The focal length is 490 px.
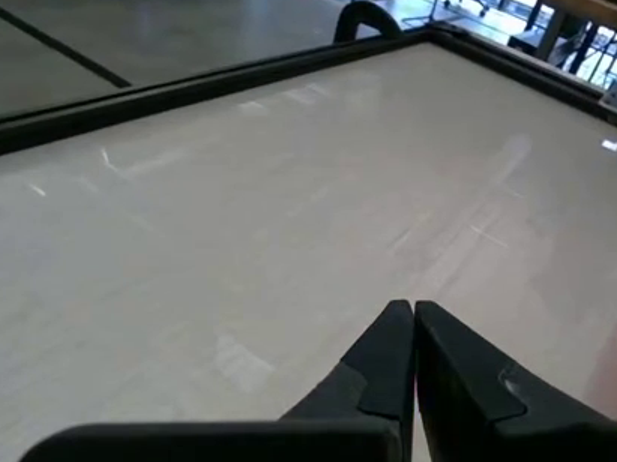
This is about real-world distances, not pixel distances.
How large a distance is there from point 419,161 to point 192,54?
2481 mm

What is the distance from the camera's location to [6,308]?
260 millimetres

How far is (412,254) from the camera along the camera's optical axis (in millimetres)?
344

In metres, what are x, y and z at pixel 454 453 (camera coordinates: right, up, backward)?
(0.022, -0.034, -0.071)

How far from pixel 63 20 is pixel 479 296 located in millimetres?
2996

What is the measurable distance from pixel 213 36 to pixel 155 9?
48.1cm

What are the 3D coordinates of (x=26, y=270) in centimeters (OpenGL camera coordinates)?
(-15.1, -2.2, -28.1)

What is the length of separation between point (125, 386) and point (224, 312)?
6.3 centimetres

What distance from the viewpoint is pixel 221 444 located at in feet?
0.118

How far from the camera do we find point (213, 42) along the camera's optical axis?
2.874 m

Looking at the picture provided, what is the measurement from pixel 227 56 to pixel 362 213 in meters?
2.590

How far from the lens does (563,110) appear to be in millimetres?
655

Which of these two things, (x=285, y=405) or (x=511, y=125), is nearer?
(x=285, y=405)

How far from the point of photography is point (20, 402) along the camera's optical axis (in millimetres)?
222

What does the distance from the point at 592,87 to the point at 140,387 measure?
0.777 metres

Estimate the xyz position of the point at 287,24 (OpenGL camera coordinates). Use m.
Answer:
(-0.134, 1.416, -3.393)

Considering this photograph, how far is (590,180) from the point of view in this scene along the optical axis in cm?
49.0

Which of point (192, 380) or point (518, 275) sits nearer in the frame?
point (192, 380)

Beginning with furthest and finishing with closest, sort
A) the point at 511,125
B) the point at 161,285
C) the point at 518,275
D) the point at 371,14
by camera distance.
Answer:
1. the point at 371,14
2. the point at 511,125
3. the point at 518,275
4. the point at 161,285

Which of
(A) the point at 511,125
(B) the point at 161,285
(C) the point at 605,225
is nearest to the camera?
(B) the point at 161,285

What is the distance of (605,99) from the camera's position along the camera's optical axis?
675 millimetres

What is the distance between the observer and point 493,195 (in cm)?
42.9

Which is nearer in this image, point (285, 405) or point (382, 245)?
point (285, 405)
